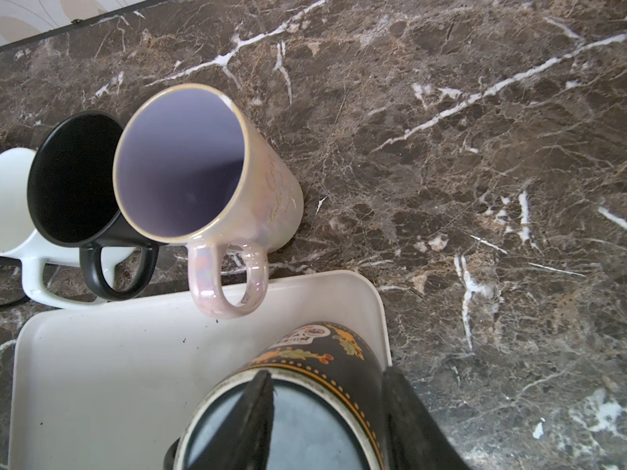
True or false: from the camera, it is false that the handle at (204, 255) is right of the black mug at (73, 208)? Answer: False.
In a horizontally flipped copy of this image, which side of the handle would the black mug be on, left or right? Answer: Right.
